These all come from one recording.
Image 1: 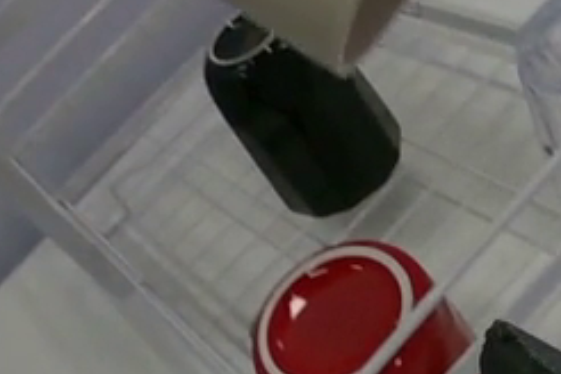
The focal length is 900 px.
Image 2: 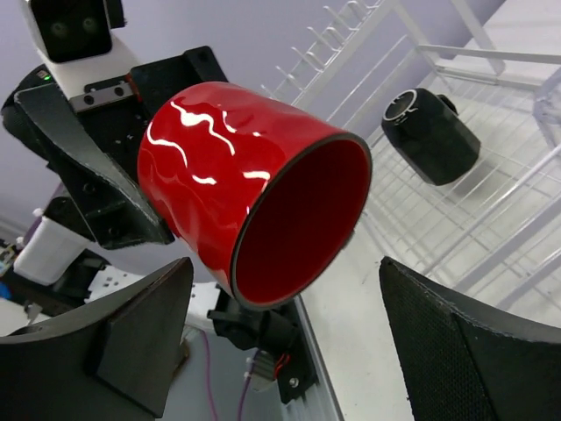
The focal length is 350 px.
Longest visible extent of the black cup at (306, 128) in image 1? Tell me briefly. Roughly 12.3 cm at its longest.
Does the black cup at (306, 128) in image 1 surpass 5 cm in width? Yes.
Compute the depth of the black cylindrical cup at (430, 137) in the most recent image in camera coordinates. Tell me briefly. Around 39.7 cm.
